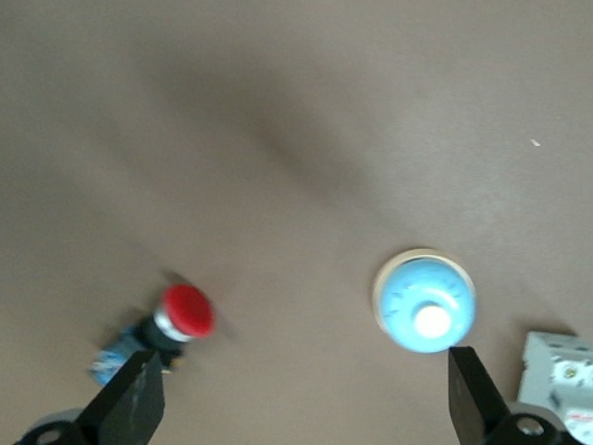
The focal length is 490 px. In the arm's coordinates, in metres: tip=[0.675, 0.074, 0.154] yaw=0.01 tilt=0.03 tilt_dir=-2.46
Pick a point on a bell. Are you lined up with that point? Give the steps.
Bell: pixel (424, 303)
Where the gripper would land: (324, 238)
Error right in the image ≈ 0.059 m
Error up in the image ≈ -0.029 m
Image right, in the arm's axes = (cos(yaw), sin(yaw)) = (cos(0.01), sin(0.01)) = (1.000, 0.010)
Image up, in the arm's axes = (-sin(yaw), cos(yaw)) = (-0.010, 1.000)
Move = error right · image right + error up · image up = 0.059 · (1.000, 0.010) + (-0.029) · (-0.010, 1.000) = (0.059, -0.028) m
Goal = tip + move = (0.675, 0.074) + (0.059, -0.028) = (0.734, 0.046) m
Distance to move = √(0.059² + (-0.028)²) = 0.065 m
Lined up (within 0.02 m)? 0.065 ≥ 0.02, so no
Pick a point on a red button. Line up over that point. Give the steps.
Red button: pixel (174, 314)
Where the gripper would land: (324, 238)
Error right in the image ≈ -0.091 m
Error up in the image ≈ -0.040 m
Image right, in the arm's axes = (cos(yaw), sin(yaw)) = (cos(0.01), sin(0.01)) = (1.000, 0.010)
Image up, in the arm's axes = (-sin(yaw), cos(yaw)) = (-0.010, 1.000)
Move = error right · image right + error up · image up = -0.091 · (1.000, 0.010) + (-0.040) · (-0.010, 1.000) = (-0.091, -0.041) m
Goal = tip + move = (0.675, 0.074) + (-0.091, -0.041) = (0.584, 0.033) m
Distance to move = √((-0.091)² + (-0.041)²) = 0.100 m
Lined up already (within 0.02 m)? 0.100 ≥ 0.02, so no
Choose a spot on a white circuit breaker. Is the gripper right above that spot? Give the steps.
White circuit breaker: pixel (573, 381)
Where the gripper would land: (324, 238)
Error right in the image ≈ 0.145 m
Error up in the image ≈ -0.073 m
Image right, in the arm's axes = (cos(yaw), sin(yaw)) = (cos(0.01), sin(0.01)) = (1.000, 0.010)
Image up, in the arm's axes = (-sin(yaw), cos(yaw)) = (-0.010, 1.000)
Move = error right · image right + error up · image up = 0.145 · (1.000, 0.010) + (-0.073) · (-0.010, 1.000) = (0.146, -0.072) m
Goal = tip + move = (0.675, 0.074) + (0.146, -0.072) = (0.821, 0.002) m
Distance to move = √(0.146² + (-0.072)²) = 0.163 m
Lined up (within 0.02 m)? 0.163 ≥ 0.02, so no
